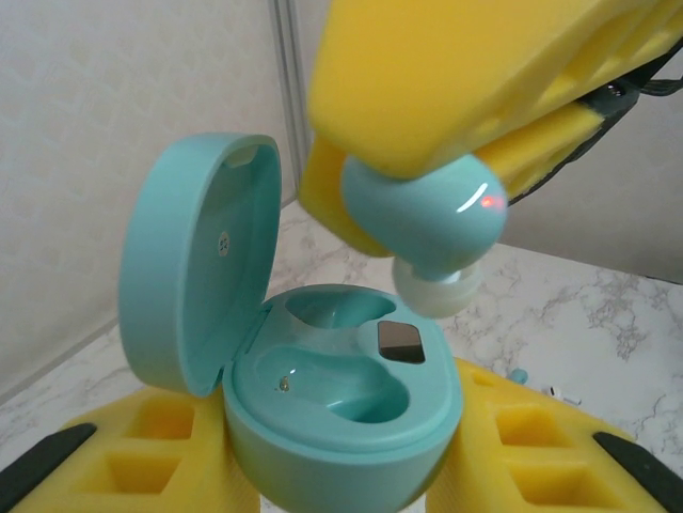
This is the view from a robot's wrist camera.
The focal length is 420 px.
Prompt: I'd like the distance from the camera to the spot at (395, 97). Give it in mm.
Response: It's roughly 43 millimetres from the lens.

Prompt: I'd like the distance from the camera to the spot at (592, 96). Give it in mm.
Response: It's roughly 83 millimetres from the lens.

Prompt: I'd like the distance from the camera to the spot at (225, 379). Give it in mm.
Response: It's roughly 66 millimetres from the lens.

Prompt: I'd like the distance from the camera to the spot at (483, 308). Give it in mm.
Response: It's roughly 562 millimetres from the lens.

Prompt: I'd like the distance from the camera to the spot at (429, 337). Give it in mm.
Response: It's roughly 82 millimetres from the lens.

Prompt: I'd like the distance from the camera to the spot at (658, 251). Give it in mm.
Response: It's roughly 629 millimetres from the lens.

